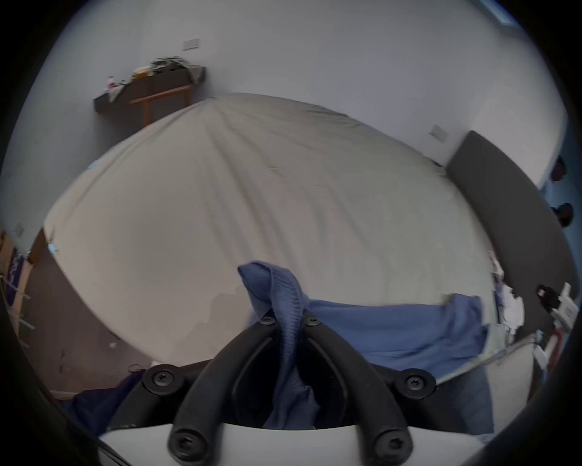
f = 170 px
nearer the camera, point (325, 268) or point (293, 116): Point (325, 268)
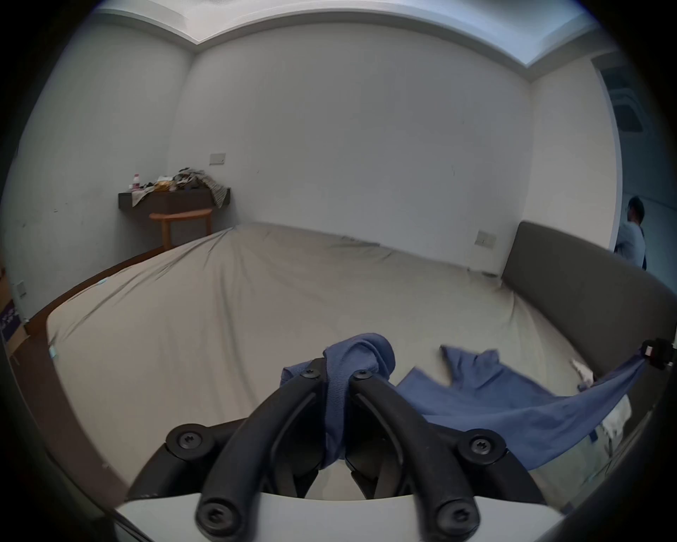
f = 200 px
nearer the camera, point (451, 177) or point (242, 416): Point (242, 416)
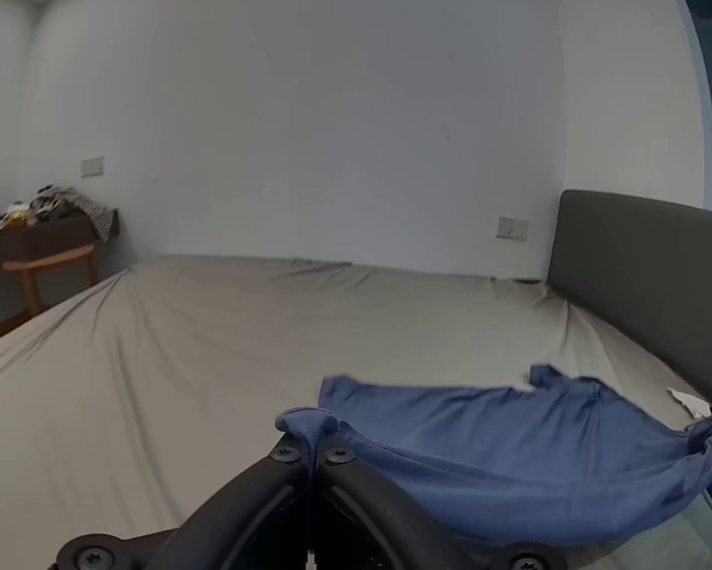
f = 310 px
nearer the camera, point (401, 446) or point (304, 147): Point (401, 446)
